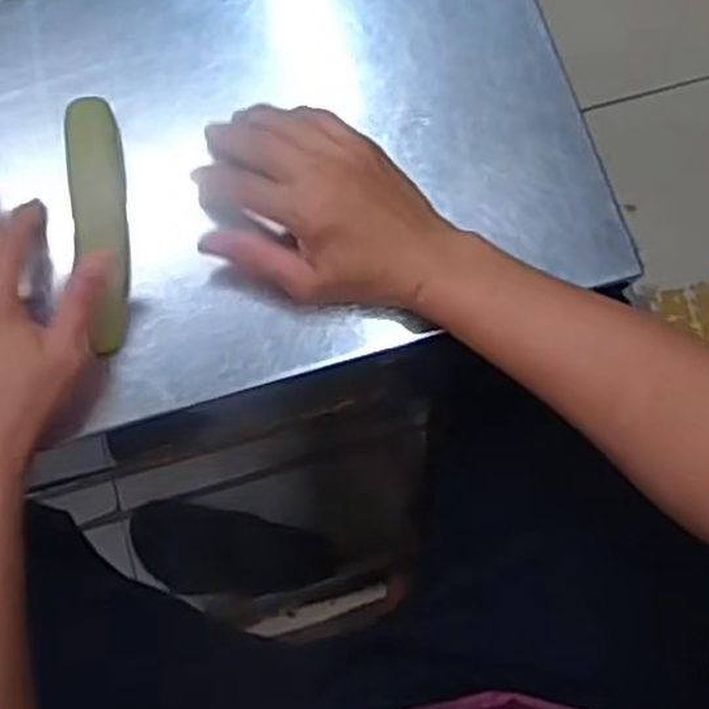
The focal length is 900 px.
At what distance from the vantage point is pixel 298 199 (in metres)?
0.489

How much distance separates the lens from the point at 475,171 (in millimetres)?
576

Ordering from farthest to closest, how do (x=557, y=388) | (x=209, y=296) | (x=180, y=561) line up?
(x=180, y=561)
(x=209, y=296)
(x=557, y=388)

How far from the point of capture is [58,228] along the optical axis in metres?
0.556

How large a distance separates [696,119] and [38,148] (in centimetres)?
118.5

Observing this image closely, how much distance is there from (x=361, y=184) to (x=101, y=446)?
0.821m

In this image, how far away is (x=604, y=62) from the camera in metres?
1.676

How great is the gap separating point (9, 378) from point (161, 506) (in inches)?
32.23

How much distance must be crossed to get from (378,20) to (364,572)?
0.643 m

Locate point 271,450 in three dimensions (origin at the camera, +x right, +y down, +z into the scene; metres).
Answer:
(-0.118, 0.130, 1.272)

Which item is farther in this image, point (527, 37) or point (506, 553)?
point (506, 553)

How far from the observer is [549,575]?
25.35 inches

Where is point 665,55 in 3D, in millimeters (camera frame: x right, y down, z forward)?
(540, -527, 1603)

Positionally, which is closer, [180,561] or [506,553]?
[506,553]

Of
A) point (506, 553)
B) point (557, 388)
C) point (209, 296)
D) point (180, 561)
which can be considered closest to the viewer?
point (557, 388)

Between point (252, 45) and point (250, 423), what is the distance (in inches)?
29.89

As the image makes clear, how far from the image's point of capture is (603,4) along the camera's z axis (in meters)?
1.640

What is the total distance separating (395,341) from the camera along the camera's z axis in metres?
0.551

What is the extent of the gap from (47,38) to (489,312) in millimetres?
335

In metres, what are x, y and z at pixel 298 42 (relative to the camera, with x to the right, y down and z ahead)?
(-0.037, -0.206, 0.578)

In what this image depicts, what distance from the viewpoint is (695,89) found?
4.722ft

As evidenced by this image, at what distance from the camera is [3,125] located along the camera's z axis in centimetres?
55.2

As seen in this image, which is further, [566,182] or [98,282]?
[566,182]
